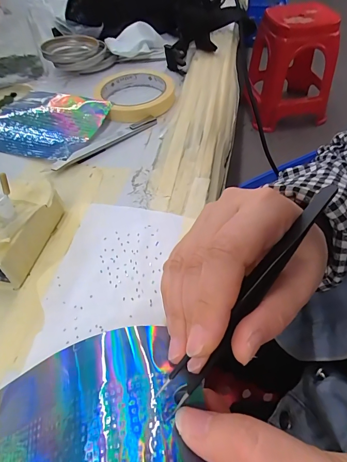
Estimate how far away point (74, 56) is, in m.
0.434
